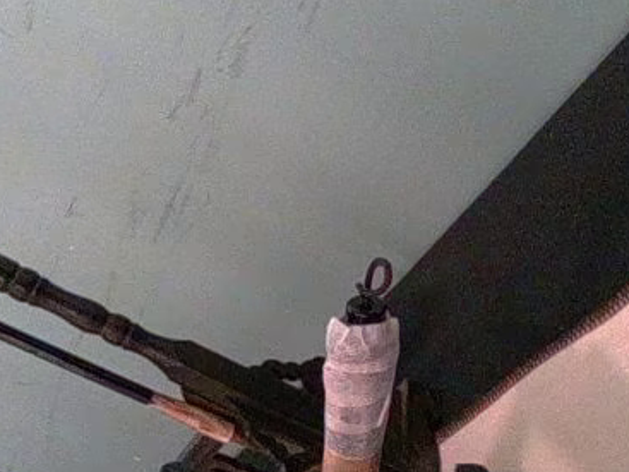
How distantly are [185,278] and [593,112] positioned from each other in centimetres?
29.1

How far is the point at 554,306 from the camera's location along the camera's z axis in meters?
0.294

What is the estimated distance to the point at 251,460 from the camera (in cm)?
31.9

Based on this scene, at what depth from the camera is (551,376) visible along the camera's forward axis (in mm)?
271

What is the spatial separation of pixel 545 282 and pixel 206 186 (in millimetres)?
223

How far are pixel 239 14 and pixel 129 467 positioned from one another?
1.568 ft

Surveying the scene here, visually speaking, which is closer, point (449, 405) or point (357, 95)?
point (449, 405)

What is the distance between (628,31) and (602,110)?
5.1 cm

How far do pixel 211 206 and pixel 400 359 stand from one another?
15.7cm

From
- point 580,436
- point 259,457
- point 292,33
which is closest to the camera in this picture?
point 580,436

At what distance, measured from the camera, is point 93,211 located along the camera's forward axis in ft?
1.503

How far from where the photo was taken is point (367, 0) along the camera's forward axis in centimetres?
35.5

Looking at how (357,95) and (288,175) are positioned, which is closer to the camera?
(357,95)

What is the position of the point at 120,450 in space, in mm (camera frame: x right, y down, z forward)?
(-188, 208, 638)

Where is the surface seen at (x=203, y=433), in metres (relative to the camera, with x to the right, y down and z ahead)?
(-0.047, 0.084, 0.282)

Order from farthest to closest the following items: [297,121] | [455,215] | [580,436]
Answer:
[455,215]
[297,121]
[580,436]

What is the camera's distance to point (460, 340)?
0.352 metres

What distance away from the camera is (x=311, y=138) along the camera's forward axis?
1.337 ft

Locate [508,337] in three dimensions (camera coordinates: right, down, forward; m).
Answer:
(0.090, 0.047, 0.315)

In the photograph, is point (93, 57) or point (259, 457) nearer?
point (259, 457)

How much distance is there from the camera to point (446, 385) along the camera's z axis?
0.343 m

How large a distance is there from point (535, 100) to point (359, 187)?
0.114 meters

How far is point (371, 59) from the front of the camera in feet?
1.225
